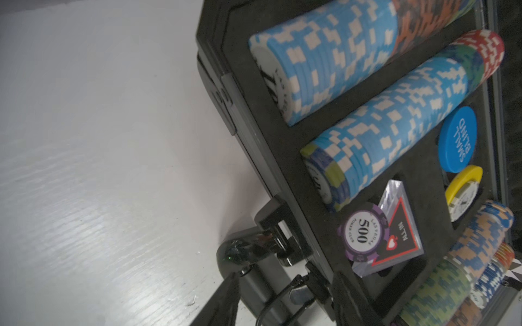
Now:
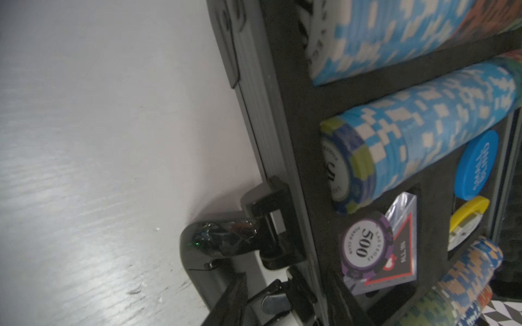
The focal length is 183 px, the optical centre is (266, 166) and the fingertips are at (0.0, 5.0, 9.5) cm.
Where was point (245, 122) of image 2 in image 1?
[247, 158]
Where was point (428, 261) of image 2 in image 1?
[432, 234]
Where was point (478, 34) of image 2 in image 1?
[421, 39]
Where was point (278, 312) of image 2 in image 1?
[304, 301]
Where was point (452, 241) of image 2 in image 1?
[453, 211]
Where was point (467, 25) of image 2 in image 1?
[402, 43]
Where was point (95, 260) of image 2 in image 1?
[160, 284]
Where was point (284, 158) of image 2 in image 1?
[278, 183]
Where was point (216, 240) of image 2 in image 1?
[243, 252]
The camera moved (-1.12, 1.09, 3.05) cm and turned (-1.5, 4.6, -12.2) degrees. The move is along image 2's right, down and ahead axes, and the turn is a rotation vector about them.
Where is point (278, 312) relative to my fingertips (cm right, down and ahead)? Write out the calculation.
Match in image 1: (304, 301)
Lens distortion: small, but non-square pixels can throw off triangulation
Estimated depth ≈ 12.3 cm
Right of the camera ≈ 0.8 cm
Down from the camera ≈ 9.2 cm
From the fingertips = (right, down, depth) − fingertips = (0.8, 9.2, 12.3) − (0.0, 5.0, 9.5) = (0.8, 4.2, 2.8) cm
Would closing now pinch that exact spot? no
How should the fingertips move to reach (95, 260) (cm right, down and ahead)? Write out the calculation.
Match in image 1: (160, 284)
Lens distortion: small, but non-square pixels can throw off triangulation
Estimated depth ≈ 10.3 cm
Right of the camera ≈ -9.7 cm
Down from the camera ≈ 5.0 cm
From the fingertips = (right, down, depth) − fingertips = (-9.7, 5.0, 10.3) − (0.0, 5.0, 9.5) = (-9.7, 0.0, 0.8) cm
Would closing now pinch that exact spot? no
